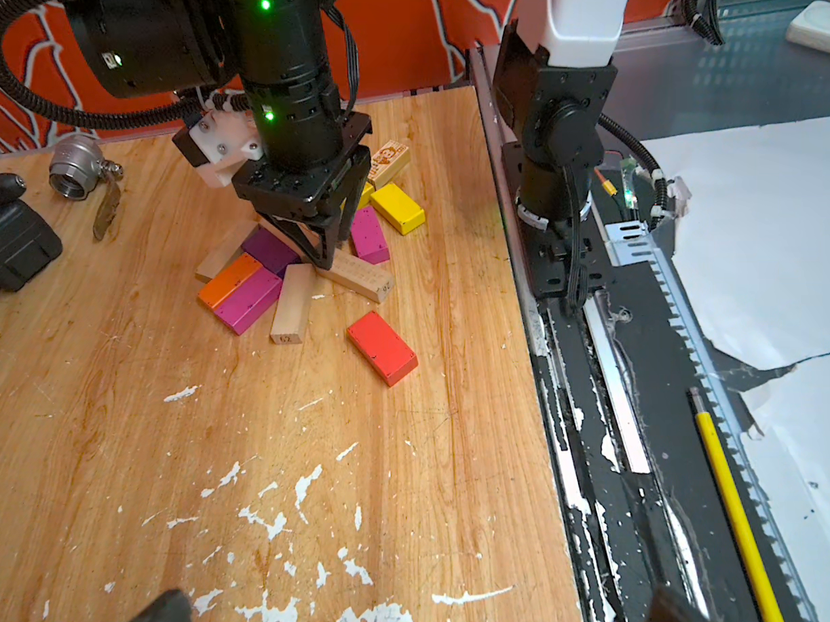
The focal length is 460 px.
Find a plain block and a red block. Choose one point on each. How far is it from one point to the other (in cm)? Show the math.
Plain block: pixel (366, 231), depth ≈ 44.4 cm
Red block: pixel (380, 344), depth ≈ 37.5 cm
Difference in the image plane ≈ 10.5 cm
Depth difference = 44.4 - 37.5 = 6.9 cm
Total distance = √(difference in the image plane² + depth difference²) = √(10.5² + 6.9²) = 12.6 cm
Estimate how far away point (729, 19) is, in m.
0.591
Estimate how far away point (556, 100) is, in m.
0.326
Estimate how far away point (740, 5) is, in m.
0.606
